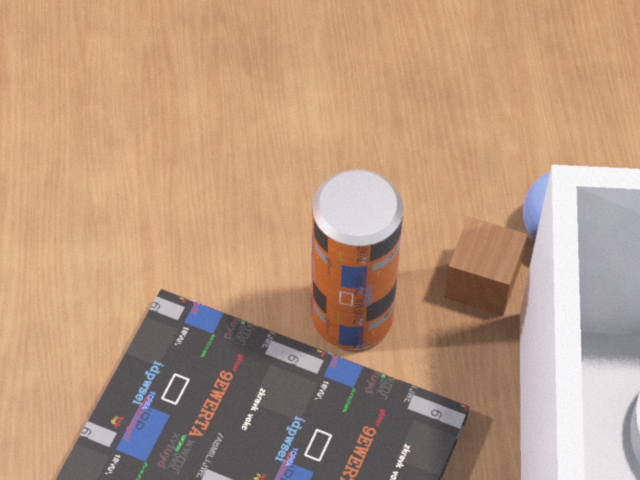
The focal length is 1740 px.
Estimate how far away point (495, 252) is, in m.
1.10
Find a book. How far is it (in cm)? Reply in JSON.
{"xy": [255, 409], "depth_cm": 106.8}
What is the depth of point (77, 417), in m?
1.08
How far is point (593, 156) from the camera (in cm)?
119.0
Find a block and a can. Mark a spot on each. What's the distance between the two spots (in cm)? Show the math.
Block: pixel (485, 265), depth ≈ 109.7 cm
Can: pixel (355, 258), depth ≈ 101.0 cm
Gap across the image ≈ 8.4 cm
Depth gap = 109.7 − 101.0 = 8.7 cm
Distance = √(gap across the image² + depth gap²) = √(8.4² + 8.7²) = 12.1 cm
